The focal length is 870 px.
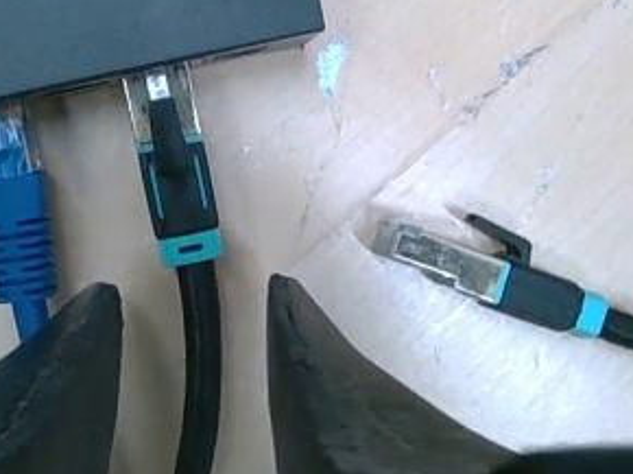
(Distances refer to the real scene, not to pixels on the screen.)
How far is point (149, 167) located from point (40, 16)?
30mm

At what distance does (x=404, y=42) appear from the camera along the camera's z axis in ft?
0.535

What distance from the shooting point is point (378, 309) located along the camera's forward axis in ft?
0.551

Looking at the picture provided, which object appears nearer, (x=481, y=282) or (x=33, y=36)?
(x=33, y=36)

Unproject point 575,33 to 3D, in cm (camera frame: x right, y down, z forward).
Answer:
(4.9, -3.9, 16.8)

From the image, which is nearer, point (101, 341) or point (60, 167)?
point (101, 341)

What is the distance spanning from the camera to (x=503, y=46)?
16.6cm

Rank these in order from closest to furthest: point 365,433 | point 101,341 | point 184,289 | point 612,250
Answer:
point 365,433 → point 101,341 → point 184,289 → point 612,250

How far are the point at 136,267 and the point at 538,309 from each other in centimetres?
7.4

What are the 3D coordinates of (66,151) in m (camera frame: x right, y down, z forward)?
(-0.046, -0.016, 0.155)

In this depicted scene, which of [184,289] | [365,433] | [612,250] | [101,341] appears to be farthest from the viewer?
[612,250]

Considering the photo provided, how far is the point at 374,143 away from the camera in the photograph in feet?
0.538

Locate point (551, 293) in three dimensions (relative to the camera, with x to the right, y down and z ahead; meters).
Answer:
(0.042, 0.010, 0.162)

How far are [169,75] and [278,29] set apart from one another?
0.063 feet

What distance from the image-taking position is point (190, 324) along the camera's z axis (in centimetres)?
15.4

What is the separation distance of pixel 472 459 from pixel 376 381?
2.5cm

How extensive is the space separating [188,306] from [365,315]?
35mm

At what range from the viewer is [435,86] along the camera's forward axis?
6.49 inches

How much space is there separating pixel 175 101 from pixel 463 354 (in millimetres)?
75

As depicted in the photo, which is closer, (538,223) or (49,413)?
(49,413)

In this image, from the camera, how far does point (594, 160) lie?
0.563ft

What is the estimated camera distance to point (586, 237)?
173 mm

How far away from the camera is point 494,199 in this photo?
0.555 feet
